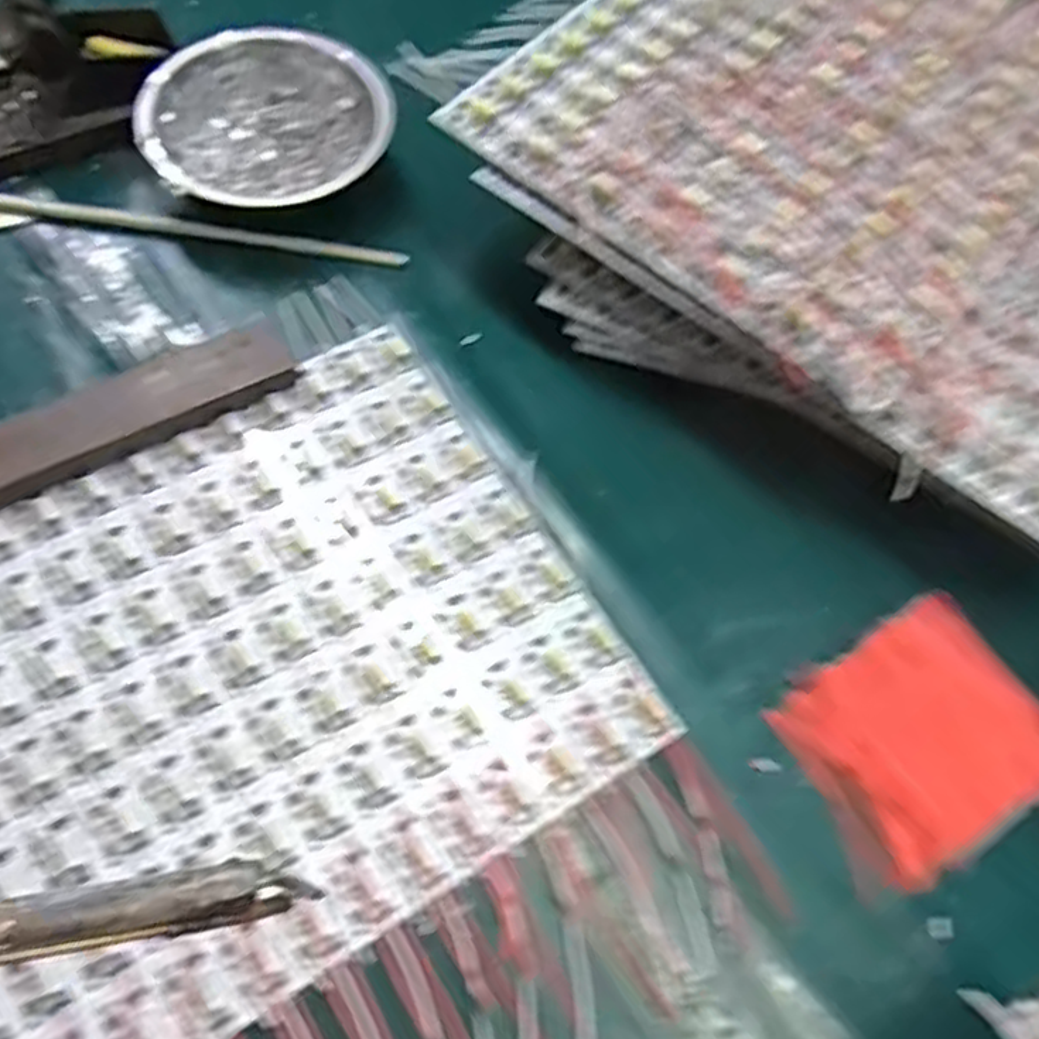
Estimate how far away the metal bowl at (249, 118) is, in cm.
49.5
